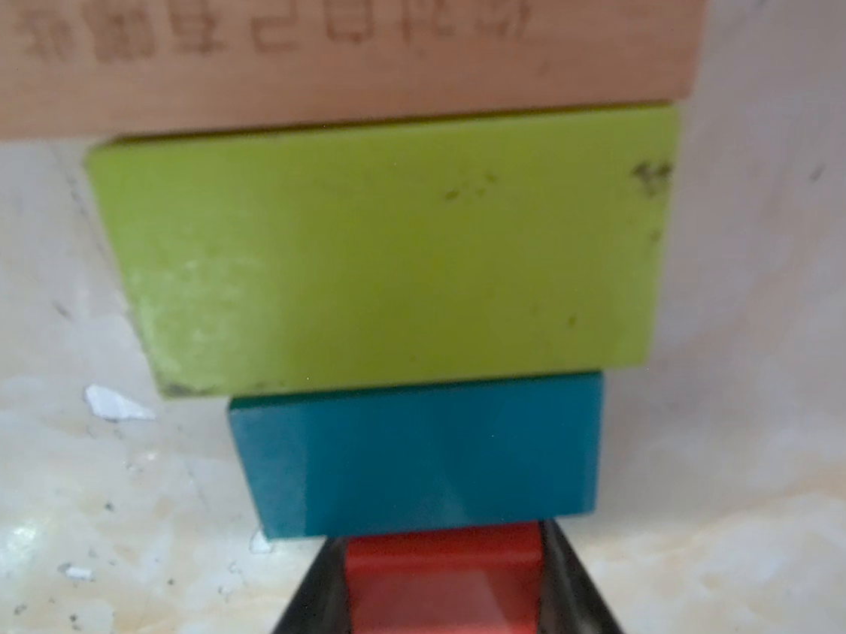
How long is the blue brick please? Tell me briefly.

Roughly 1.9 in.

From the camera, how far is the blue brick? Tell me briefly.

The blue brick sits about 2.7 in away.

